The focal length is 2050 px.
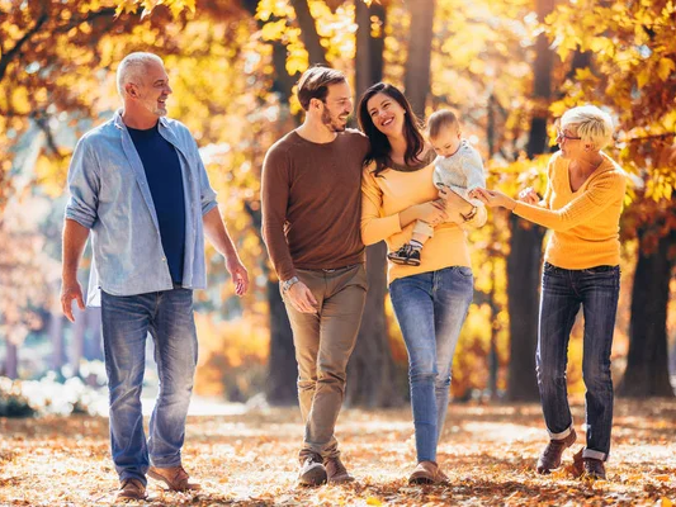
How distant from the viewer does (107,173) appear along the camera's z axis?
36.8 ft

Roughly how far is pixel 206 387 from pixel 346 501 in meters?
46.4

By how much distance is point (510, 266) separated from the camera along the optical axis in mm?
36327

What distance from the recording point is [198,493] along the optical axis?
11.6 meters

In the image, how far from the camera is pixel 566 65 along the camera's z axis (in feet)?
117

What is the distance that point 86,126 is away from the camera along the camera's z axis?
156 feet

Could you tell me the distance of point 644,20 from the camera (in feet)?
50.1

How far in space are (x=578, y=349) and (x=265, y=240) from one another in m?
34.4

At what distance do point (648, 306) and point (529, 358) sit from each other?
2.56m

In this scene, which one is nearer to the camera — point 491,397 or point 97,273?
point 97,273

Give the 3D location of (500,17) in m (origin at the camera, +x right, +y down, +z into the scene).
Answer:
(2.83, -4.12, 35.66)

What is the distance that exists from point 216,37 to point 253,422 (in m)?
9.97

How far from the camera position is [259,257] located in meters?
45.4

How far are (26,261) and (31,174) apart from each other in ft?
82.3

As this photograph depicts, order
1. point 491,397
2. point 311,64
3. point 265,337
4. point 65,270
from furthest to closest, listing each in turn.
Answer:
point 265,337
point 491,397
point 311,64
point 65,270

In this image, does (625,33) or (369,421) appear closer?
(625,33)

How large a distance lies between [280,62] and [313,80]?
18054mm

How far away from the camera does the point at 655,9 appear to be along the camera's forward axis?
14.3 metres

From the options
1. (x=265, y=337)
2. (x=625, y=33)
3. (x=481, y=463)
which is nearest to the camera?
(x=481, y=463)

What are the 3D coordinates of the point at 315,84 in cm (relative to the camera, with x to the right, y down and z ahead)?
(-13, -95, 1147)

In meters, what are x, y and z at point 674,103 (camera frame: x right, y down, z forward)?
(2.53, -1.13, 15.38)

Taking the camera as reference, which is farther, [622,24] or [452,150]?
[622,24]

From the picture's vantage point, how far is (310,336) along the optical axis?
11863mm
